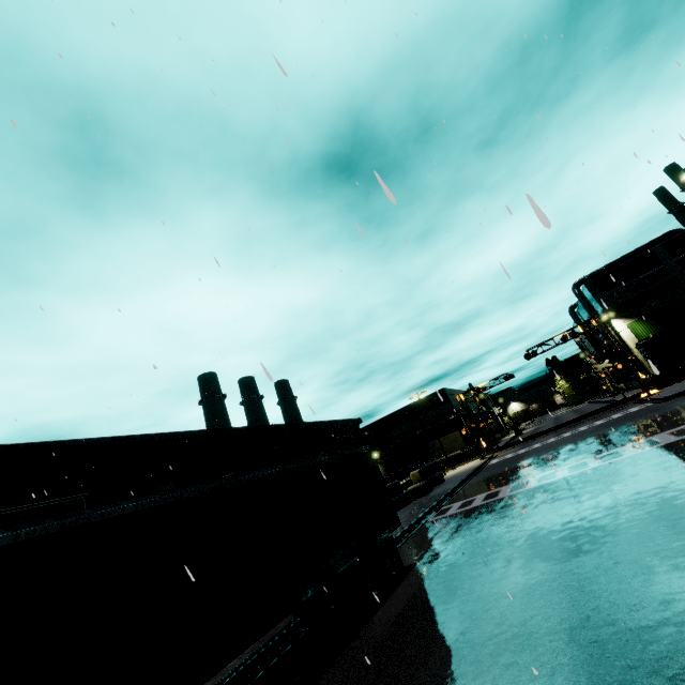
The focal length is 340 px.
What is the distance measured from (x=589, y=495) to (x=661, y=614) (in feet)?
24.6

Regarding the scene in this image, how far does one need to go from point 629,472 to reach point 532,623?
9032 millimetres

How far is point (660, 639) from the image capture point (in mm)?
4188

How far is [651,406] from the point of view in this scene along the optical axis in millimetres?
26984

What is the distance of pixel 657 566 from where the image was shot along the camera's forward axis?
5.69 meters

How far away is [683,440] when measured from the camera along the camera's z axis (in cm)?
1291

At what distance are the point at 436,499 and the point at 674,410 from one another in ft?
49.7

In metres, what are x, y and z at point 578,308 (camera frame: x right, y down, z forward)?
(40.03, -5.72, 58.09)

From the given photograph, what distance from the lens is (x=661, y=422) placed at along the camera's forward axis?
1836 cm

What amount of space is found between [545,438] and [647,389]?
33.4 feet

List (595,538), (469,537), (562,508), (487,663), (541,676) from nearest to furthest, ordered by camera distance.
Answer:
(541,676)
(487,663)
(595,538)
(562,508)
(469,537)

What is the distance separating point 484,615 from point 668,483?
6.86 meters

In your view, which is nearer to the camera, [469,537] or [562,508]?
[562,508]

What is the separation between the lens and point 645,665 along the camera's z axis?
392 centimetres

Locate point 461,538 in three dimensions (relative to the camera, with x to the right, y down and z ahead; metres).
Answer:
(4.18, 6.89, 12.01)

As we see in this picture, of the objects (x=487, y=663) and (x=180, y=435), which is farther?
(x=180, y=435)

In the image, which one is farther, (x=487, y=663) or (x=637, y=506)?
(x=637, y=506)

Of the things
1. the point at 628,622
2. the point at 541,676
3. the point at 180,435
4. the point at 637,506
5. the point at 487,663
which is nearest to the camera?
the point at 541,676

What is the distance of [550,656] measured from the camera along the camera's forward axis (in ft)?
15.3

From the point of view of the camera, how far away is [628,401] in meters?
35.3

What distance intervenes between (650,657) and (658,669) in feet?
0.72

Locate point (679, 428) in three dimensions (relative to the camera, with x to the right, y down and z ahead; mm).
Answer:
(14903, 3815, 15164)

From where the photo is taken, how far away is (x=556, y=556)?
7637 millimetres
